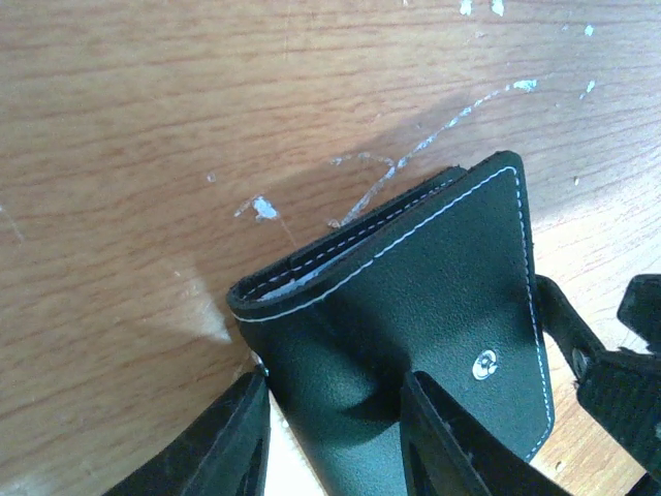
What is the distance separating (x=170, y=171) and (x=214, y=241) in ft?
0.05

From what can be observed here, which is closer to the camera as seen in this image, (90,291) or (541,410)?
(90,291)

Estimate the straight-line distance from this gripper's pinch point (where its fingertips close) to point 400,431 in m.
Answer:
0.02

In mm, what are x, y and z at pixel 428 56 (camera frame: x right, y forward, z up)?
(25, 100, 48)

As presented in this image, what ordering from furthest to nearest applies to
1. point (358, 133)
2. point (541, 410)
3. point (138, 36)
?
1. point (541, 410)
2. point (358, 133)
3. point (138, 36)

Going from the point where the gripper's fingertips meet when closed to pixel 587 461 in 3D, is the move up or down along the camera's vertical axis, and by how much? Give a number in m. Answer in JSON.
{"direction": "down", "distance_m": 0.078}

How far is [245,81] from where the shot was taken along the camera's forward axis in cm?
7.9

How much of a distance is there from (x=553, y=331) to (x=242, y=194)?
97 mm

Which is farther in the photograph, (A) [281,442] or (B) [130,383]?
(A) [281,442]

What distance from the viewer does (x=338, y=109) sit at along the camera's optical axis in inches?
3.59

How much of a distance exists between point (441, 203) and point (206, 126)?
51mm

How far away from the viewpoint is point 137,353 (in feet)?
0.27

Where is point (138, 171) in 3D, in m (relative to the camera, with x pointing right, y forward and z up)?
(-0.034, 0.074, 0.014)

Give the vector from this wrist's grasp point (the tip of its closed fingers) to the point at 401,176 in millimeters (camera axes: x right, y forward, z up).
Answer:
(18, 10, 54)

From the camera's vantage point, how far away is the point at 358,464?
9.3cm

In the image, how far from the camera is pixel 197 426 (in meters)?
0.07

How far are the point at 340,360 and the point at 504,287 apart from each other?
5.1 centimetres

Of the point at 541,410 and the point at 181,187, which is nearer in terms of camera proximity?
the point at 181,187

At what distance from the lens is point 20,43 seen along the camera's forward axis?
0.201 ft

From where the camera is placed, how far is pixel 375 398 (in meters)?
0.09

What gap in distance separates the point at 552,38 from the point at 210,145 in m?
0.11

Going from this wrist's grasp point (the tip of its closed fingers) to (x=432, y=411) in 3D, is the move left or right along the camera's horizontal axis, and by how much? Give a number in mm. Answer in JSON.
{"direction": "right", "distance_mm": 17}

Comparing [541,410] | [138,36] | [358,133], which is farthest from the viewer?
[541,410]

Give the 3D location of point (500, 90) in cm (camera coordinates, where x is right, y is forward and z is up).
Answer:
(5.0, 11.6, 4.6)

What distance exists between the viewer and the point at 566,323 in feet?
0.36

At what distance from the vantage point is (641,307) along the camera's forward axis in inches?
4.22

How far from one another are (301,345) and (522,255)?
0.212 ft
